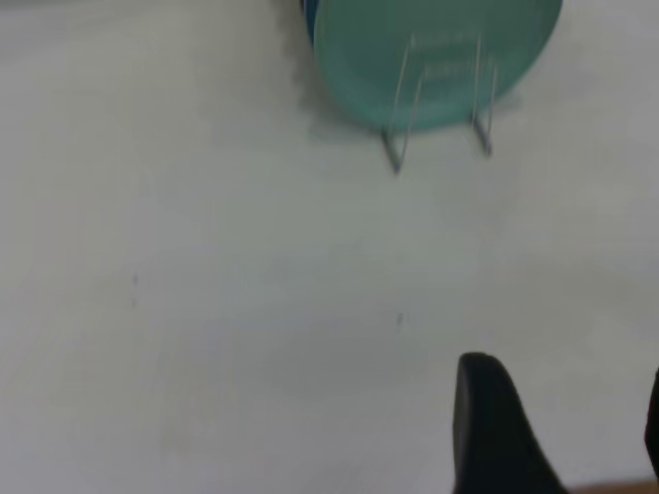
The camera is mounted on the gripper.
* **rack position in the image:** (391,152)
